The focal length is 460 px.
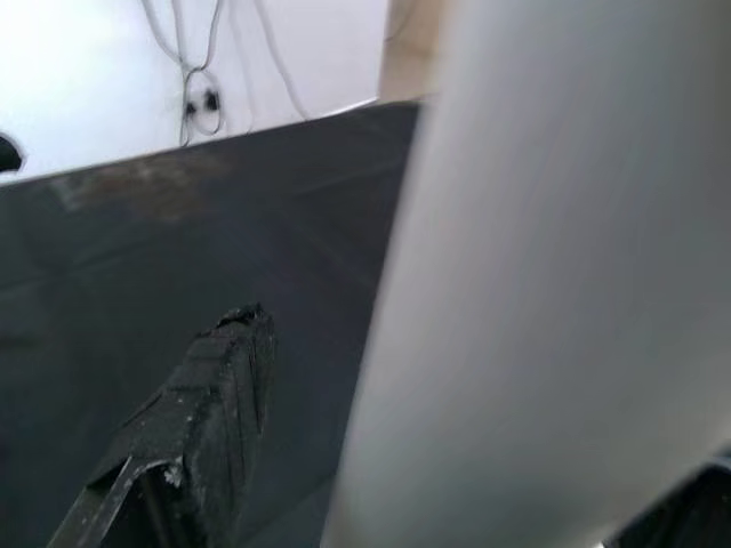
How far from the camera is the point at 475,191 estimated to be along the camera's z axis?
0.048 meters

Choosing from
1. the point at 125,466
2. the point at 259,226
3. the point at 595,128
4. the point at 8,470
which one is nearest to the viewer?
the point at 595,128

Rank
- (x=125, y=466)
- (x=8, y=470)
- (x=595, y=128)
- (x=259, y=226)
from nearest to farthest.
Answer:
(x=595, y=128) < (x=125, y=466) < (x=8, y=470) < (x=259, y=226)

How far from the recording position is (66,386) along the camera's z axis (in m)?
0.285

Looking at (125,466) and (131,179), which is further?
(131,179)

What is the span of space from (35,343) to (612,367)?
357mm

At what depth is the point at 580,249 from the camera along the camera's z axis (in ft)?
0.149

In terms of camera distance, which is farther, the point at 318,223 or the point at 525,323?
the point at 318,223

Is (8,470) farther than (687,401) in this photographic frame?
Yes

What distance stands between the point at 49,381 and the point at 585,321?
330mm

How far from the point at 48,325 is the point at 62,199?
16.6 cm

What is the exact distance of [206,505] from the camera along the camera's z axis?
0.214 feet

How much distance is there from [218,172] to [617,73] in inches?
20.18

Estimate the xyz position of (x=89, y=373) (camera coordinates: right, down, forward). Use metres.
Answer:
(-0.177, 0.069, 0.294)

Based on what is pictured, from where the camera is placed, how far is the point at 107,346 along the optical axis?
313mm

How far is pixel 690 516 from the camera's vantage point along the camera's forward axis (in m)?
0.066

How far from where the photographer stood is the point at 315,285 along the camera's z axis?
393mm

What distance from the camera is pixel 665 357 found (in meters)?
0.048

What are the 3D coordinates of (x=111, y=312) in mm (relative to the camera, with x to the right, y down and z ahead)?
(-187, 33, 337)

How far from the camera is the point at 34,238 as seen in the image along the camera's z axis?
0.384 m

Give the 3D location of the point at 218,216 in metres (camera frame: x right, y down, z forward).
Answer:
(-0.143, -0.049, 0.449)

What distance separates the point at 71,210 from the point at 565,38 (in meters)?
0.480
